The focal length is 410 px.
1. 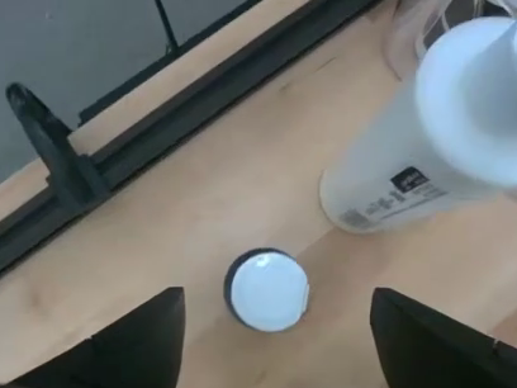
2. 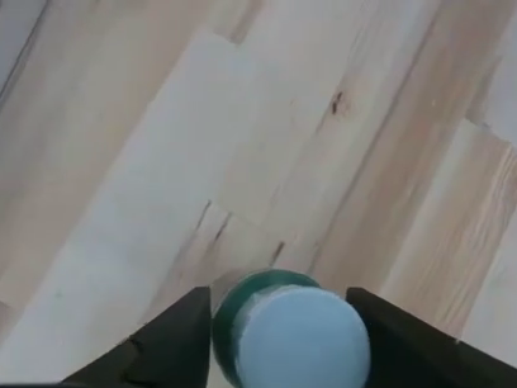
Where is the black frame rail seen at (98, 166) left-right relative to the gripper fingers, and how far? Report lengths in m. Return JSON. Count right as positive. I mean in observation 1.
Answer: {"right_m": -0.095}
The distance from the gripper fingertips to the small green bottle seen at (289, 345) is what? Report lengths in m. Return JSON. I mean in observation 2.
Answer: {"answer_m": 0.033}
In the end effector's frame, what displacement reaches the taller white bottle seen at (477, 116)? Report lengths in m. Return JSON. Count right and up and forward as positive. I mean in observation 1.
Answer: {"right_m": 0.049, "up_m": 0.048, "forward_m": 0.015}
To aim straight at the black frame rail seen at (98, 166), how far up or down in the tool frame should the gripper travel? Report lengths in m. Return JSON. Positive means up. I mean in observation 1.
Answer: {"up_m": 0.013}
